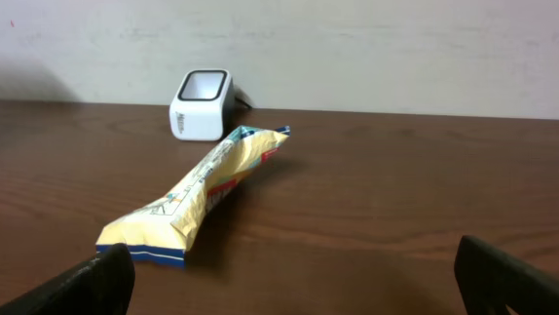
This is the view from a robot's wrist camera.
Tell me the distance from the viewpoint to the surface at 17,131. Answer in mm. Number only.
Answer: 597
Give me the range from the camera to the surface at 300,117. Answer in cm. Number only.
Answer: 57.9
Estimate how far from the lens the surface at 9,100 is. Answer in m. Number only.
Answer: 0.746
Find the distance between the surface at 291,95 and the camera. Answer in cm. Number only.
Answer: 59.8
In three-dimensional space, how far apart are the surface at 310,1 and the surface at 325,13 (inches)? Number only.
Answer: 1.2
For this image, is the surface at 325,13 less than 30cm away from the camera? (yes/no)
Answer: No
